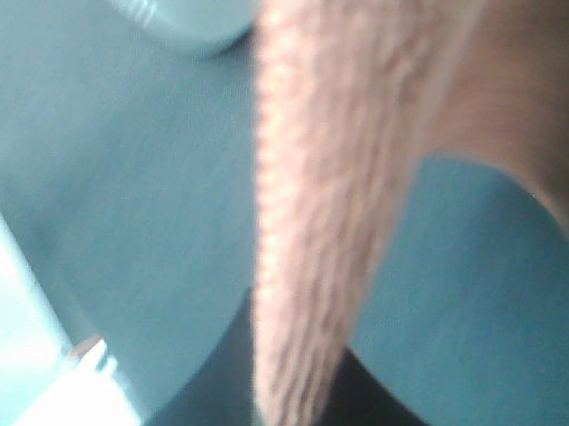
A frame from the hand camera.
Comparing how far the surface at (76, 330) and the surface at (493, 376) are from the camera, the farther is the surface at (76, 330).
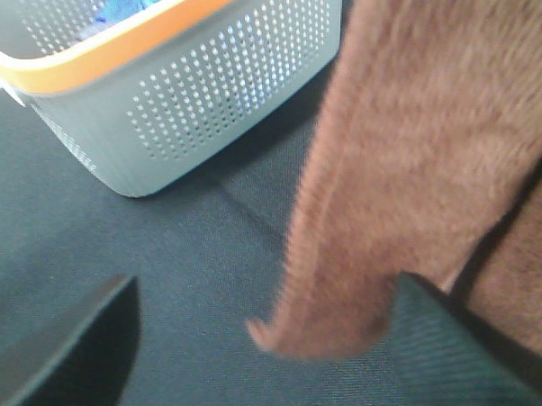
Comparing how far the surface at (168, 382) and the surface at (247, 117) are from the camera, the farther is the surface at (247, 117).
